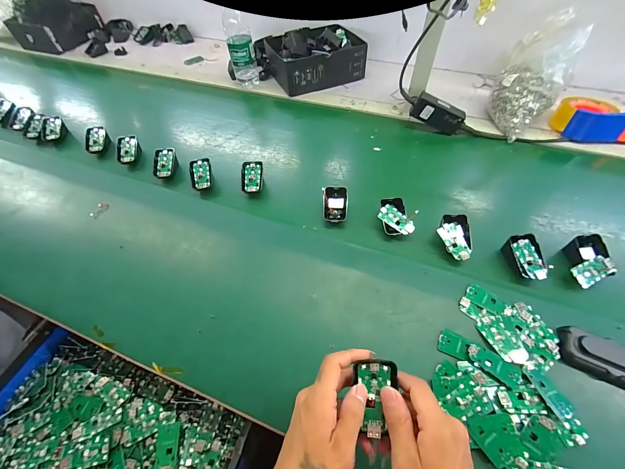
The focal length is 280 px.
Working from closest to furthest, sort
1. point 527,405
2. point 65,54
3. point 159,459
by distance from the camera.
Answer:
point 527,405 < point 159,459 < point 65,54

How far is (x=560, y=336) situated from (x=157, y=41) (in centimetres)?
143.3

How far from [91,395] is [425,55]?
903 millimetres

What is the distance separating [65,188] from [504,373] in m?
0.881

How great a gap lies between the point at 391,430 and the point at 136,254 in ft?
1.579

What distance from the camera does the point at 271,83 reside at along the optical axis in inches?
32.85

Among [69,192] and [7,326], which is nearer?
[7,326]

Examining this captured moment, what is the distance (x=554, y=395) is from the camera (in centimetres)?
34.6

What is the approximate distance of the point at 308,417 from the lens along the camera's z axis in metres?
0.242

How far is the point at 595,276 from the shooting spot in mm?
434

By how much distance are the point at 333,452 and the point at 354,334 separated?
0.188 meters

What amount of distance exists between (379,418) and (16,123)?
1.078 meters

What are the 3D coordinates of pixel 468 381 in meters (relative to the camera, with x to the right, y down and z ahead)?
(0.203, 0.190, 0.362)

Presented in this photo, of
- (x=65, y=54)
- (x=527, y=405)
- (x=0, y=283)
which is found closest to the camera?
(x=527, y=405)

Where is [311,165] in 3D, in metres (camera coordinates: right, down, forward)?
(-0.002, -0.153, 0.617)

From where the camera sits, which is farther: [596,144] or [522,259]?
[596,144]

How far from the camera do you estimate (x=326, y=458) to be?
228 millimetres

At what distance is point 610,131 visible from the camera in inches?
23.51

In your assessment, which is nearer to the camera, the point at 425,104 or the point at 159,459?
the point at 159,459

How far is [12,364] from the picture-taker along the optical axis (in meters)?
0.488

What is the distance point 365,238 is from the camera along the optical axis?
52.1cm

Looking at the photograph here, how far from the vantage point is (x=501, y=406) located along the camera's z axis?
1.140 ft

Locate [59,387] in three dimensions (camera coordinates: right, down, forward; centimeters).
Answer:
(-44.2, 26.8, 48.8)
